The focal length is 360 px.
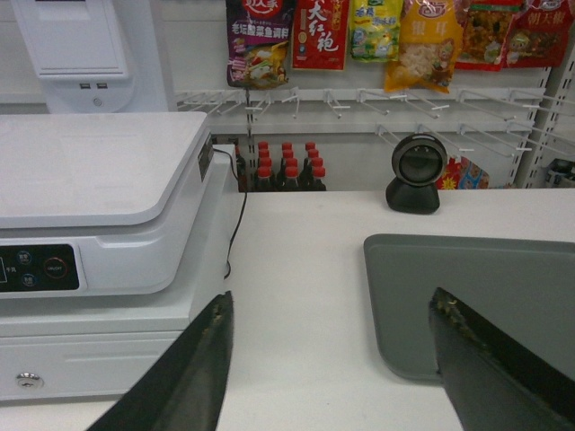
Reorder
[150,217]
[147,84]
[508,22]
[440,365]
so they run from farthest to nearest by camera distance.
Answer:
[508,22] → [147,84] → [150,217] → [440,365]

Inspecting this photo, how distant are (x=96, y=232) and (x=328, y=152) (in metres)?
0.939

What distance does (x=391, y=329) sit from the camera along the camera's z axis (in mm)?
405

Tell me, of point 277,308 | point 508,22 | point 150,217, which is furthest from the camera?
point 508,22

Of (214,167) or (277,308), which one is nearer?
(277,308)

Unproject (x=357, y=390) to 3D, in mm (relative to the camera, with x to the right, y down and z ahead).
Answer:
(57, 160, 345)

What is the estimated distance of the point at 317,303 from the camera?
449mm

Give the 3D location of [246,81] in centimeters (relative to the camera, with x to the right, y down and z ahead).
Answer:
(-13.4, -38.2, 97.1)

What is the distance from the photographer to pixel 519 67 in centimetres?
100.9

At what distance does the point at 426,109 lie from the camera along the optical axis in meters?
1.076

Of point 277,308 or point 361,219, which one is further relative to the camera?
point 361,219

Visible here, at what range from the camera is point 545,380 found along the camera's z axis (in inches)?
2.67

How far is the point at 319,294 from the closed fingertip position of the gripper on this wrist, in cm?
37.1

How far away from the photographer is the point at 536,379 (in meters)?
0.068

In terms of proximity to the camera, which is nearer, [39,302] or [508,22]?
[39,302]

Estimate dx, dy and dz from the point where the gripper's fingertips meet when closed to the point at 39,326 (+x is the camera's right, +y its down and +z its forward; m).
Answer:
(-0.207, 0.057, 0.178)

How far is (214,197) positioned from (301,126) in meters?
0.681

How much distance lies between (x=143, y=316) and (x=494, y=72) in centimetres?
113.3

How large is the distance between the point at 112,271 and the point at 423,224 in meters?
0.495

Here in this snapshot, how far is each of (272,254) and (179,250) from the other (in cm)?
23.8

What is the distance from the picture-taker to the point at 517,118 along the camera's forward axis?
3.635 feet

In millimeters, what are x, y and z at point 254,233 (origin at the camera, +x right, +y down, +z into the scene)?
(-68, 17, 587)

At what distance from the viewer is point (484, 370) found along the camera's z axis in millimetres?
77

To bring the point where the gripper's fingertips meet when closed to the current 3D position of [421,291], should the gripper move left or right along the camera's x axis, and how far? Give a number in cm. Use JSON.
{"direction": "right", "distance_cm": 15.1}

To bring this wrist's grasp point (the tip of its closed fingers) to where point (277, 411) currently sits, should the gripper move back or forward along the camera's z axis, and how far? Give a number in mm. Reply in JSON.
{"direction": "forward", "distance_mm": 225}

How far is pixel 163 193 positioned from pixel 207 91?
815 mm

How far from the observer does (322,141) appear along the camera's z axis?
3.661ft
